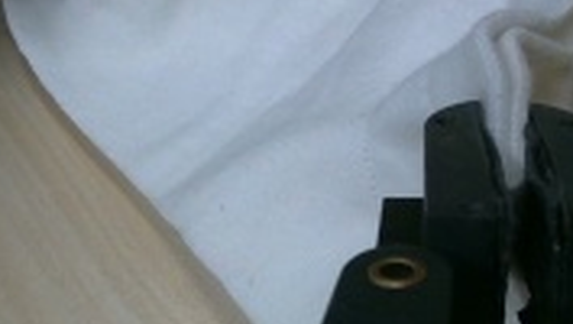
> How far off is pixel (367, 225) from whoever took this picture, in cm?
I'd estimate 13.2cm.
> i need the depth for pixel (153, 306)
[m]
Close to 0.166m.
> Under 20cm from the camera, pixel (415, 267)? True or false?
True
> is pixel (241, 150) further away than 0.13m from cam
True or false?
True
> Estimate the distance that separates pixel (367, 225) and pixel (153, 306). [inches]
~2.3in
